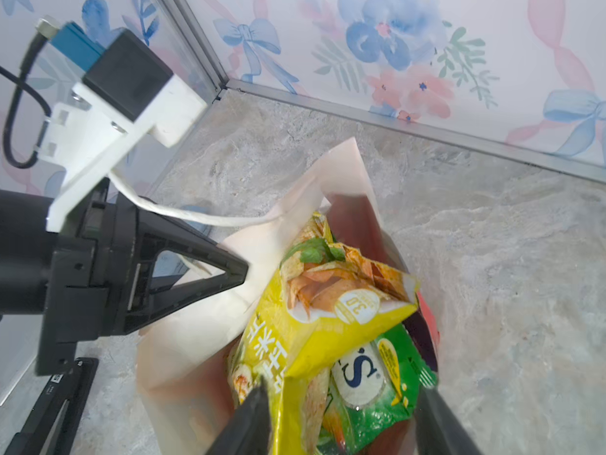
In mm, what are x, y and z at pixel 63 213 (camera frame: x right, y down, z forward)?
(-111, -7, 170)

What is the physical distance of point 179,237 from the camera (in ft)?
0.678

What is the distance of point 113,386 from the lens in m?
0.496

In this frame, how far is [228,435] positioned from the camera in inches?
2.93

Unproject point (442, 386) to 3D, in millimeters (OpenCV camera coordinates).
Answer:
(164, 174, 370)

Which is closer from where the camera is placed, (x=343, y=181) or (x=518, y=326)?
(x=343, y=181)

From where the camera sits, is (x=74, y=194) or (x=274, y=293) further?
(x=274, y=293)

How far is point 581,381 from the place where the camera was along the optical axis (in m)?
0.329

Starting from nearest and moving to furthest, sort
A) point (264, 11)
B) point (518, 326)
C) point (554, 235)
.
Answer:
point (518, 326) → point (554, 235) → point (264, 11)

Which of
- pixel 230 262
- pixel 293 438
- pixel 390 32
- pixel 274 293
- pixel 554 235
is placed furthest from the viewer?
pixel 390 32

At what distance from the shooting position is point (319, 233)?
0.217m

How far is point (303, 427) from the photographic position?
0.162 m

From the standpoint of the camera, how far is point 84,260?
15.9 centimetres

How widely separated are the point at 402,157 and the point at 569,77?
0.236 metres

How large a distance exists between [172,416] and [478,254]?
1.248ft

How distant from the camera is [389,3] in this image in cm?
41.5

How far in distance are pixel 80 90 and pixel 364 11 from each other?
0.407m

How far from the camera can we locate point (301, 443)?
0.157 meters

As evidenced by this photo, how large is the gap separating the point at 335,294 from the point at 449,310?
0.300 m

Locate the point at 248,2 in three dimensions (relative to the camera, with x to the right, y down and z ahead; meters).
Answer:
(-0.086, -0.345, 0.544)

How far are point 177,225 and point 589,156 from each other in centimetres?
54.9

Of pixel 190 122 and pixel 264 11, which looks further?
pixel 264 11

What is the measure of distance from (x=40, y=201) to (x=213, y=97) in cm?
60.6
